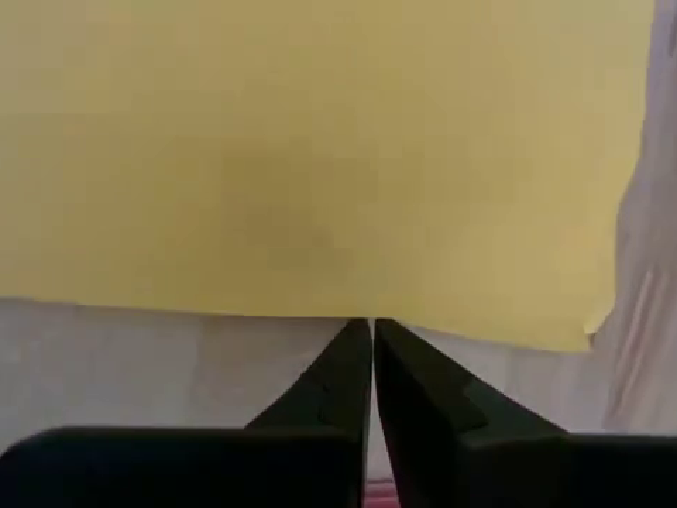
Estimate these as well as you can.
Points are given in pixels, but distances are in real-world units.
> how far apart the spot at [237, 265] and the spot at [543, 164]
9.2 cm
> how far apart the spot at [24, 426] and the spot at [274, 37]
10.8 cm
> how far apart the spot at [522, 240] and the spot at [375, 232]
4.5 cm
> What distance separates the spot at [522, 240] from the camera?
13.5 cm
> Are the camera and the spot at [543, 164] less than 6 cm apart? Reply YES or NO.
NO
